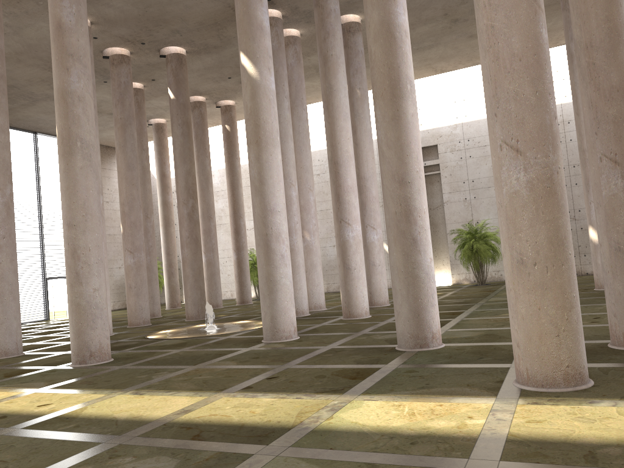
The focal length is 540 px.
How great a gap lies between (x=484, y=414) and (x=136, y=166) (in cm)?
1772

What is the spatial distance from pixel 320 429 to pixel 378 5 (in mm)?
7657

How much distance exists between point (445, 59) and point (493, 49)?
19655 millimetres

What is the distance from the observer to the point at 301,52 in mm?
20528

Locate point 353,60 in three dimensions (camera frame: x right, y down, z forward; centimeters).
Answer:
(150, -627, 1946)

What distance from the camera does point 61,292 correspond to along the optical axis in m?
40.0

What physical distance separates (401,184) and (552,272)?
12.8 feet

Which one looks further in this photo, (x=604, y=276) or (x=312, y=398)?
(x=604, y=276)

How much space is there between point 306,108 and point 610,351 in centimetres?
1470

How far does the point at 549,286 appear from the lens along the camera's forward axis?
6.13 m

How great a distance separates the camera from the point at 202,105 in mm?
26882

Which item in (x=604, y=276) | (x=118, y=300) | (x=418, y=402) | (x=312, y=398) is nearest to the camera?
(x=418, y=402)

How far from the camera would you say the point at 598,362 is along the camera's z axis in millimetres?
7266

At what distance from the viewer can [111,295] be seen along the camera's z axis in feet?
110

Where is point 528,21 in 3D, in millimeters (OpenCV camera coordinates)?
(2529, -2479, 6308)

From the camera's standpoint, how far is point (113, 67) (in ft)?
67.2

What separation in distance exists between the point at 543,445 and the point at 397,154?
241 inches

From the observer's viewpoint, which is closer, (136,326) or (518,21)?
(518,21)

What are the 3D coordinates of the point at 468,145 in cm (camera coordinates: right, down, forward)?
(802, -450, 2763)

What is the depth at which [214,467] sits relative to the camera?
4.67m

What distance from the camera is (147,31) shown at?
63.5 ft

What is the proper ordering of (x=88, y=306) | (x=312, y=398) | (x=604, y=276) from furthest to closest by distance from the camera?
(x=88, y=306), (x=604, y=276), (x=312, y=398)

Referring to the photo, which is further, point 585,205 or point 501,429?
point 585,205
